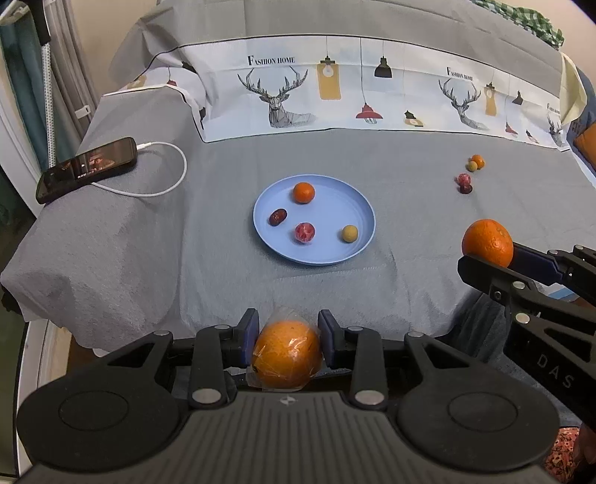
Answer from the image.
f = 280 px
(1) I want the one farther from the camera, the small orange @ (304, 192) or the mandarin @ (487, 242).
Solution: The small orange.
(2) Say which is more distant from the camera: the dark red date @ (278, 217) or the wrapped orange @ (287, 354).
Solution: The dark red date.
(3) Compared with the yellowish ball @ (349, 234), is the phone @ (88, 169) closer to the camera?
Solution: Yes.
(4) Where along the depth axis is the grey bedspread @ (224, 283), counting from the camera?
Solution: 39.6 centimeters.
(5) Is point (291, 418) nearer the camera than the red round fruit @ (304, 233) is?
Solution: Yes.
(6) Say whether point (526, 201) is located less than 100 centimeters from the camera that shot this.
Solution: Yes.
